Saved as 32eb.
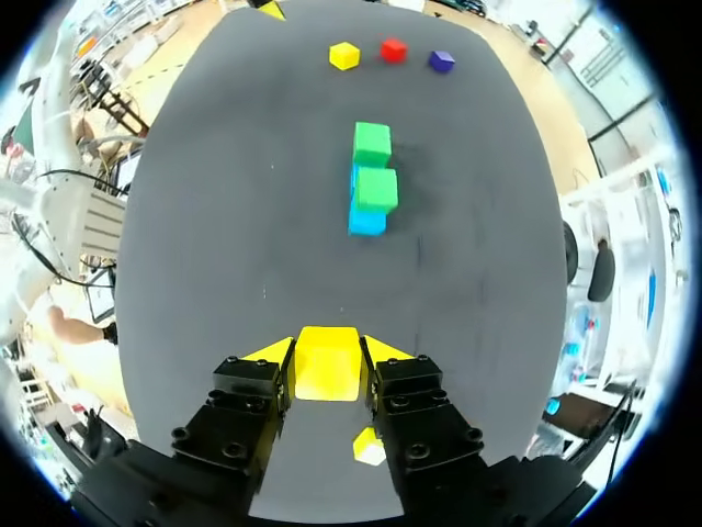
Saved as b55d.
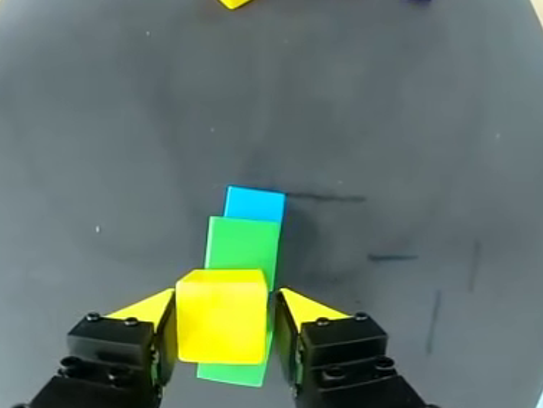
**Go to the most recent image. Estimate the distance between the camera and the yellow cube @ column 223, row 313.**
roughly 9.1 centimeters

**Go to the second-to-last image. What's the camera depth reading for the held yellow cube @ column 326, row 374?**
roughly 9.2 centimeters

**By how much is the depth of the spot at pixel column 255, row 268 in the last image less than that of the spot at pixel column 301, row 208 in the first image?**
10.0 centimeters

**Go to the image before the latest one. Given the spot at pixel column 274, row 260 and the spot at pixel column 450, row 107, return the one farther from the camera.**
the spot at pixel column 450, row 107

